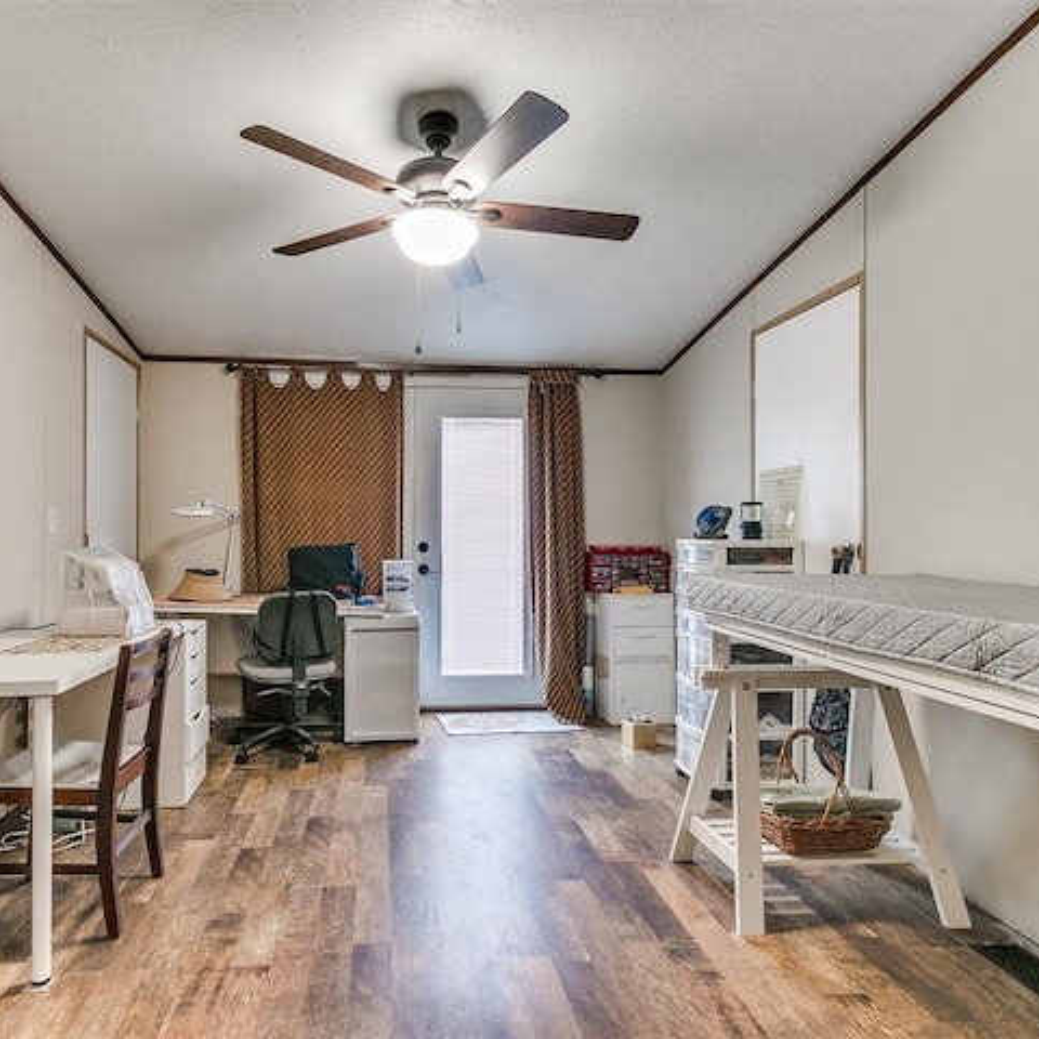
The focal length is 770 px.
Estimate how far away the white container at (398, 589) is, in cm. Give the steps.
Edges: (397, 559), (397, 612)
Real size ≈ 29.4 cm
Apparent size = 612 − 559 = 53 px
Depth = focal length × real size / apparent size = 770 × 29.4 / 53 = 427.1 cm
